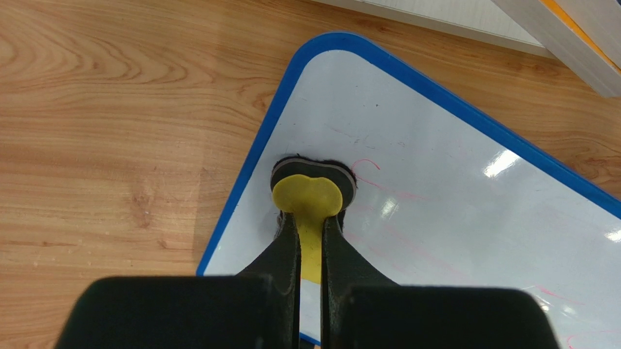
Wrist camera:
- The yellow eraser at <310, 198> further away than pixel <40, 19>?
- No.
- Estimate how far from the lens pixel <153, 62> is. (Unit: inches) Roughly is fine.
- 8 in.
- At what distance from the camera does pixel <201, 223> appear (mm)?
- 239 mm.
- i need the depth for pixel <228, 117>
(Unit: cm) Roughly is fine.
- 23 cm.
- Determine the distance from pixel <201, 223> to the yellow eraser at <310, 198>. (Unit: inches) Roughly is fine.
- 6 in.
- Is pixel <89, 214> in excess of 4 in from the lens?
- Yes.
